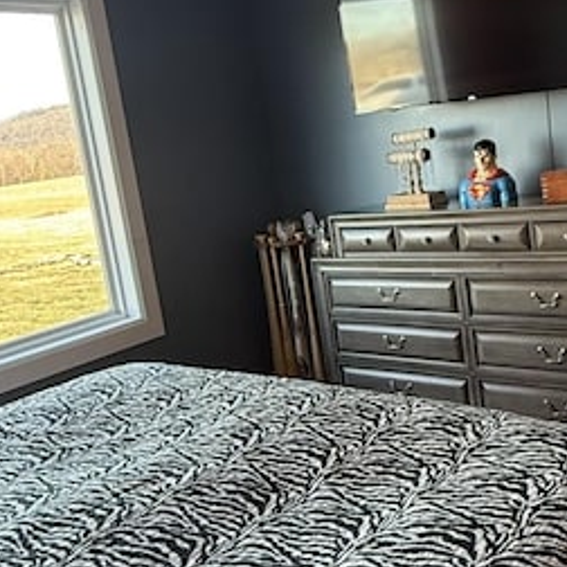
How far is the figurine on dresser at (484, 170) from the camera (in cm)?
320.7
